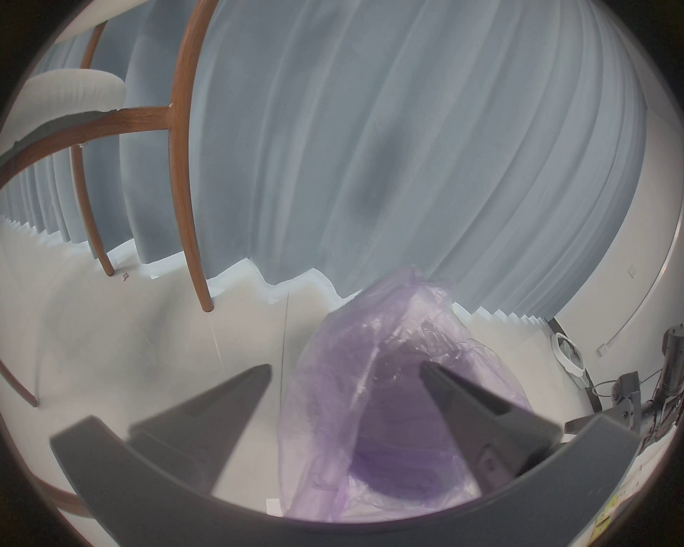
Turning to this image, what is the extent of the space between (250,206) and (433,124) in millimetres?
415

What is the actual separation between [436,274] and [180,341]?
751 mm

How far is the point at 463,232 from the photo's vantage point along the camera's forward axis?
16.08 inches

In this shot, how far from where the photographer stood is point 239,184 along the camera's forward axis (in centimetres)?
33.3

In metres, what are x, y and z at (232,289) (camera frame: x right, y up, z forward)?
(-0.284, -0.040, 0.437)

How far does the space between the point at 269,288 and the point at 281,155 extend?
33.4 centimetres

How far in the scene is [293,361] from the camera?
0.37 m

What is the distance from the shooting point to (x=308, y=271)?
56.2 cm

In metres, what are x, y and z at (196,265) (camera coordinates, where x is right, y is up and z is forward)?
(-0.261, 0.016, 0.279)

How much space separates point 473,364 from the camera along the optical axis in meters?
0.19

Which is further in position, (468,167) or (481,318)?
(481,318)

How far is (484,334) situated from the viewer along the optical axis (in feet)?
2.17

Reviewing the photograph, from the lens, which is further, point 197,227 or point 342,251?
point 342,251

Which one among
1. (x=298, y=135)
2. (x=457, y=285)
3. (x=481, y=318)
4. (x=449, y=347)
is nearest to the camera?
(x=449, y=347)

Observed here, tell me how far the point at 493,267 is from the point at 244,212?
808 millimetres

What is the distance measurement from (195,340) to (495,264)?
0.91m

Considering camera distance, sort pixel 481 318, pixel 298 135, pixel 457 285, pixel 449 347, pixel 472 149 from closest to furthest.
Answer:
pixel 449 347
pixel 298 135
pixel 472 149
pixel 457 285
pixel 481 318

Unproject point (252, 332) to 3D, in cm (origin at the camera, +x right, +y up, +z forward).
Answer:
(-20.0, -13.0, 37.9)

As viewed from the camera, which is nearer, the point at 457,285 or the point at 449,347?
the point at 449,347

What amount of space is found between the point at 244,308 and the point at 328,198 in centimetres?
32.8

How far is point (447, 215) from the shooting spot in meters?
0.41

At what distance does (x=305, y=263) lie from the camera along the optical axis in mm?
503

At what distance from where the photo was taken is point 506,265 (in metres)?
0.55
